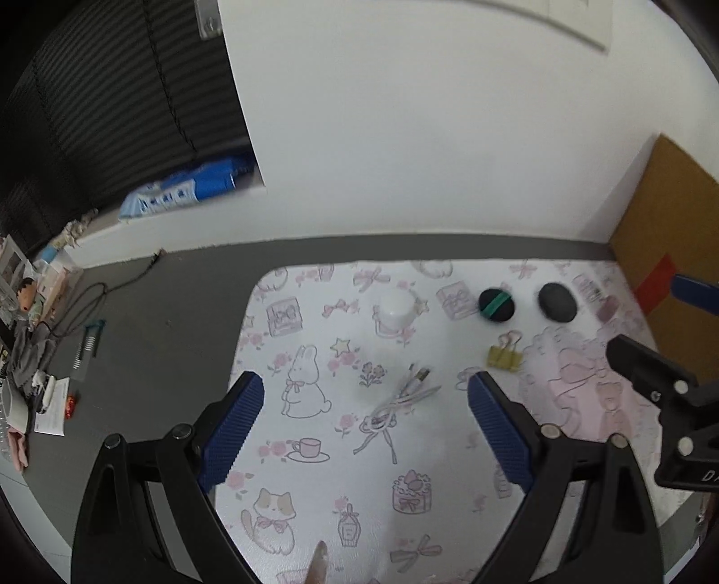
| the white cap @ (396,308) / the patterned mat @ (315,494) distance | 178 millimetres. |
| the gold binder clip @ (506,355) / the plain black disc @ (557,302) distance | 96 millimetres. |
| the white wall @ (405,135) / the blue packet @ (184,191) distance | 261 millimetres. |
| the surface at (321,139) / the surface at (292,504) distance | 333 millimetres. |
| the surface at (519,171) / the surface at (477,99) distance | 101 millimetres. |
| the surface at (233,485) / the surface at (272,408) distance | 85 millimetres. |
